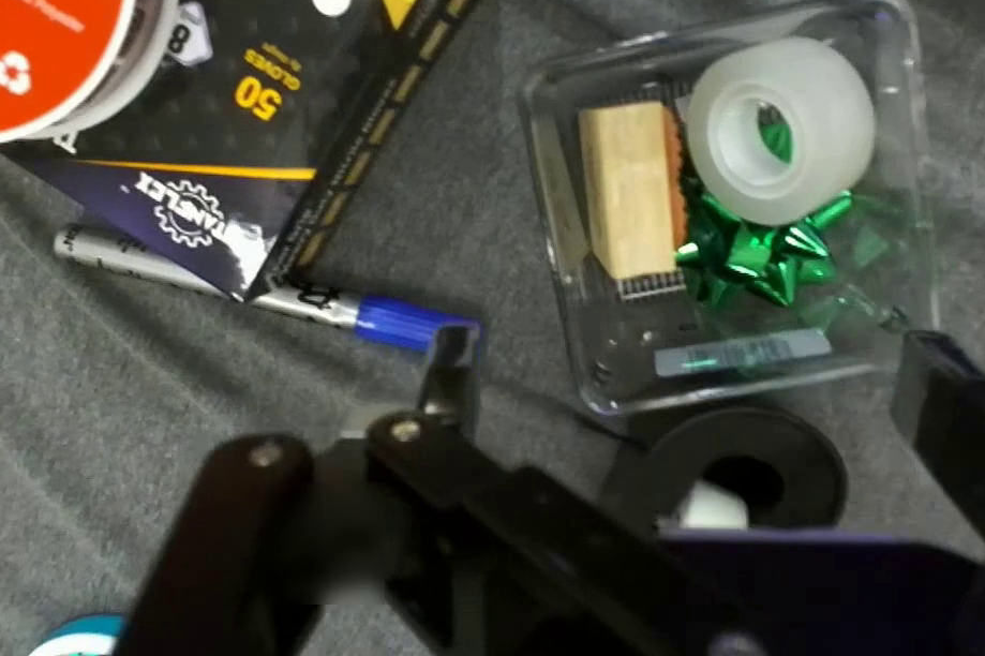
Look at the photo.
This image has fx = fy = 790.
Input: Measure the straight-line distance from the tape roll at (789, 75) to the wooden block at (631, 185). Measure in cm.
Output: It comes to 6 centimetres.
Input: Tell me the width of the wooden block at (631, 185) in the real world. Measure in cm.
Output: Roughly 3 centimetres.
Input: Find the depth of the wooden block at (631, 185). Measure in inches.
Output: It's 10 inches away.
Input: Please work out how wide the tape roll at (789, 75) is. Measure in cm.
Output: That'd be about 5 centimetres.
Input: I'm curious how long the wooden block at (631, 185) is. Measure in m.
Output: I'd say 0.05 metres.
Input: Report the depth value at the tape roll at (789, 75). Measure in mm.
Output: Roughly 217 millimetres from the viewpoint.
